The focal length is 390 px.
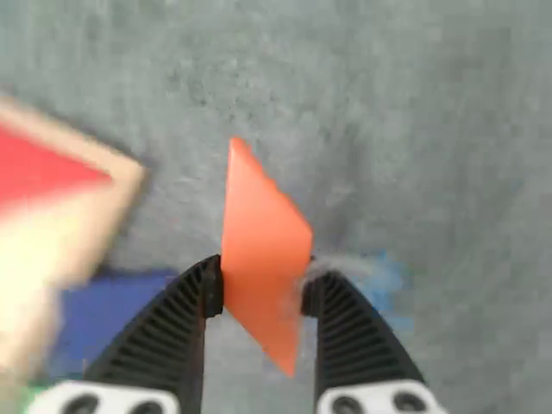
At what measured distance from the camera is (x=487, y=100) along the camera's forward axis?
18.9 cm

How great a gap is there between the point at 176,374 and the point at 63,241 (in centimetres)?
12.3

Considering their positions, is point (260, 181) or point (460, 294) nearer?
point (260, 181)

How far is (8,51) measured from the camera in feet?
0.607

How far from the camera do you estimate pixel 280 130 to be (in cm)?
18.6

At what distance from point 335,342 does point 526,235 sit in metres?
0.141

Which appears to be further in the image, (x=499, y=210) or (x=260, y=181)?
(x=499, y=210)

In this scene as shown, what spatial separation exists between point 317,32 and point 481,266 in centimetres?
13.7

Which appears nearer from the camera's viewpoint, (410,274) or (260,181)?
(260,181)

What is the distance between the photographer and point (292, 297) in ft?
0.404

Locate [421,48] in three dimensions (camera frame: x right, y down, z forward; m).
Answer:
(0.066, -0.077, 0.189)

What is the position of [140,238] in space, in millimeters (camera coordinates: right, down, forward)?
(-68, 15, 183)

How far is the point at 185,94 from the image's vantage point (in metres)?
0.185

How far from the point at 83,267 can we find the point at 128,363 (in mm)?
107

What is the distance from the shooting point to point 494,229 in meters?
0.187

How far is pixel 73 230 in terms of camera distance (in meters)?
0.175

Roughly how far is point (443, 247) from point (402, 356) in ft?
0.367

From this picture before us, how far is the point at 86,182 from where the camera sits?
6.76 inches

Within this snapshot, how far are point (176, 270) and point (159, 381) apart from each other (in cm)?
10.7

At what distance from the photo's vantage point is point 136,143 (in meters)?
0.184

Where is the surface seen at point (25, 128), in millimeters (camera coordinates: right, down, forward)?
(-114, -34, 171)
